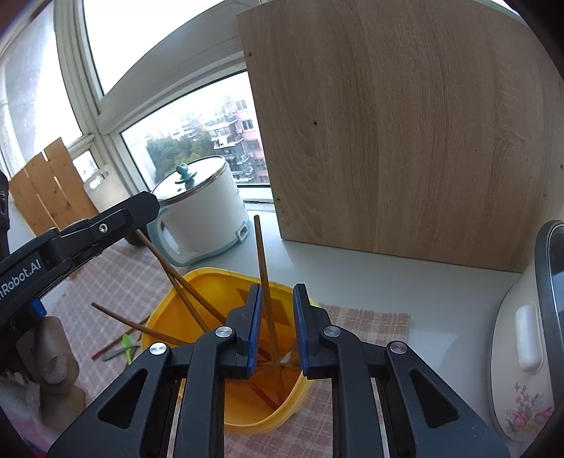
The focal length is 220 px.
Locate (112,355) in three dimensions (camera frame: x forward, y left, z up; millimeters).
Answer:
(277, 319, -234)

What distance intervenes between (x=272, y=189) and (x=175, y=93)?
0.339 metres

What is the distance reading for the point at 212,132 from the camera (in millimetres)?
484

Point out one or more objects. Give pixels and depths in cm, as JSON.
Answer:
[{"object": "yellow tub", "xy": [169, 307], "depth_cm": 17.9}]

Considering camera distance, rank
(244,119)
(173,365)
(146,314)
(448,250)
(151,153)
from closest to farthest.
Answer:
(173,365) → (448,250) → (146,314) → (244,119) → (151,153)

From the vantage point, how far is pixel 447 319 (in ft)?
0.698

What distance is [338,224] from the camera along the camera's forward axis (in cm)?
33.8

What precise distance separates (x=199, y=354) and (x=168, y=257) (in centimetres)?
34.1

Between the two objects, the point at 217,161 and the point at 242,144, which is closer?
the point at 217,161

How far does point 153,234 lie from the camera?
33.3cm

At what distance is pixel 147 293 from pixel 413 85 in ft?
1.857

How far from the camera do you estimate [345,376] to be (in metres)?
0.056

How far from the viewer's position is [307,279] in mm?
333

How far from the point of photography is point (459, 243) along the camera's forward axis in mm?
246

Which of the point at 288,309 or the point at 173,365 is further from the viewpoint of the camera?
the point at 288,309

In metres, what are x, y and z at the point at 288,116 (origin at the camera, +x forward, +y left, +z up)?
(0.272, -0.015, 0.164)

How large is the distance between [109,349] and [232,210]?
39.1 centimetres

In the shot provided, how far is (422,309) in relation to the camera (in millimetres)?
239
